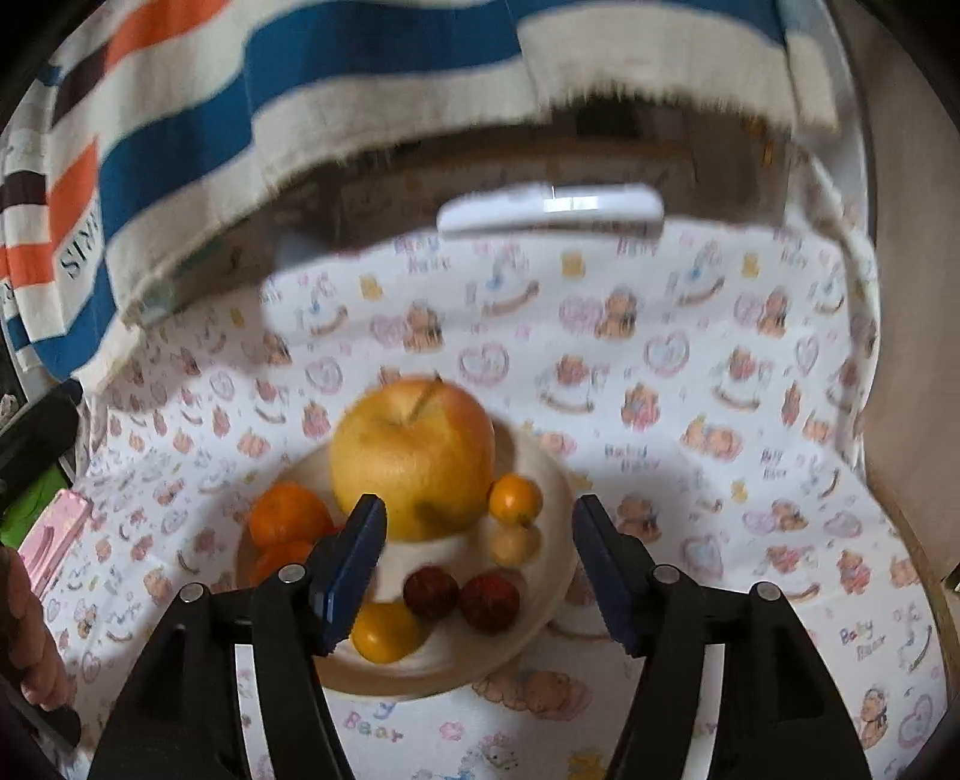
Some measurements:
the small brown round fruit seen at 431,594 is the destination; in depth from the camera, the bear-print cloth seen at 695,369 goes closer
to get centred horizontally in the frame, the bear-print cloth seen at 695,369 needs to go left.
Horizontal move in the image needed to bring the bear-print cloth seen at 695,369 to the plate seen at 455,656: left.
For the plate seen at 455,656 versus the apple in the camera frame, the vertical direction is down.
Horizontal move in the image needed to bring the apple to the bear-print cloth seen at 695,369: right.
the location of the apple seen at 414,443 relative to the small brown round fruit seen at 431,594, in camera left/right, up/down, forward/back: 0.007 metres to the left, 0.067 metres up and 0.010 metres forward
